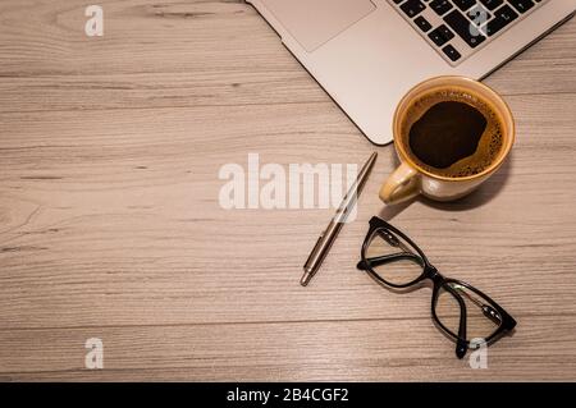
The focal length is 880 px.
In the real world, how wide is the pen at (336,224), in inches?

0.4 in.

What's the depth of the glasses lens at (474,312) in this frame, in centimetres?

70.1 cm.

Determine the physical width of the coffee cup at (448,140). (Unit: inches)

3.6 in.

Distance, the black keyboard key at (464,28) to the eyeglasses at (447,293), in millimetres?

221 mm.

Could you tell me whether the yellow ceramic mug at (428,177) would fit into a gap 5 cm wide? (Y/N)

N.

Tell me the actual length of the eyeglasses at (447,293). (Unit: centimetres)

13.3 cm.

